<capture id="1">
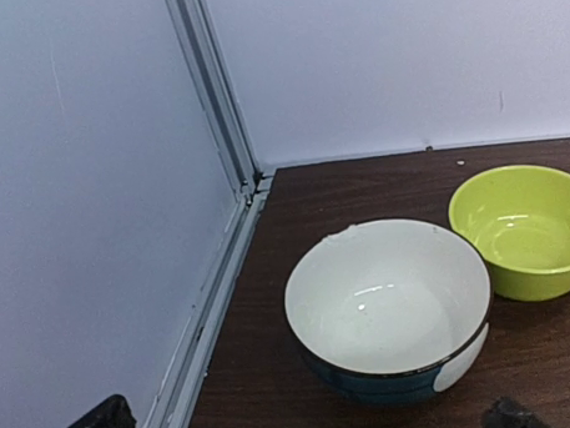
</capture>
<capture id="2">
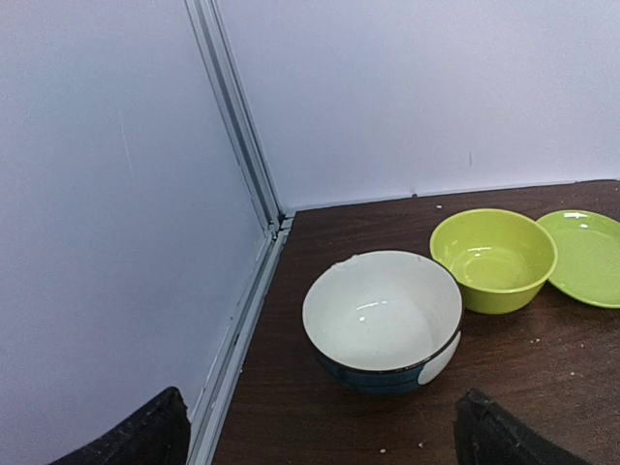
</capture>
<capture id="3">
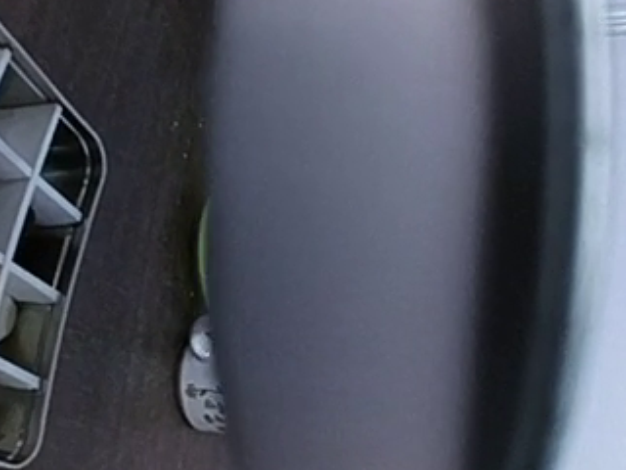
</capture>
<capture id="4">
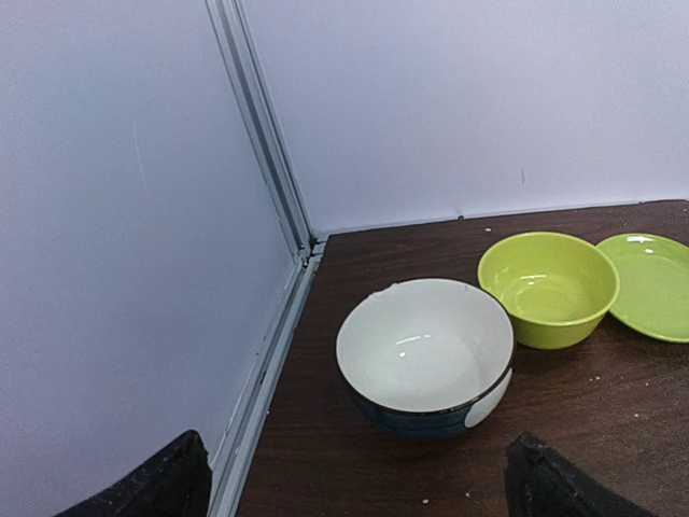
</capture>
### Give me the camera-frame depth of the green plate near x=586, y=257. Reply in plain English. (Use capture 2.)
Close to 267 millimeters.

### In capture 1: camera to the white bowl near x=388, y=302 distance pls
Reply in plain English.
The camera is 254 millimeters from the white bowl near x=388, y=302.

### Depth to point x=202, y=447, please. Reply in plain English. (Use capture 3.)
559 millimeters or so.

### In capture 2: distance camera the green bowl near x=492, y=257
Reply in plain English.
Around 291 millimeters.

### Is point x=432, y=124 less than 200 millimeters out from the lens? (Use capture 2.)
no

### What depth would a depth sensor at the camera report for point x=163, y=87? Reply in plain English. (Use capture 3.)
Estimated at 526 millimeters.

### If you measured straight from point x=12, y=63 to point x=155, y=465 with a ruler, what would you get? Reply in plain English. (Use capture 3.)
Estimated: 324 millimeters.

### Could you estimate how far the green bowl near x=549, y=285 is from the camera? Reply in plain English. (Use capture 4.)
289 millimeters from the camera.

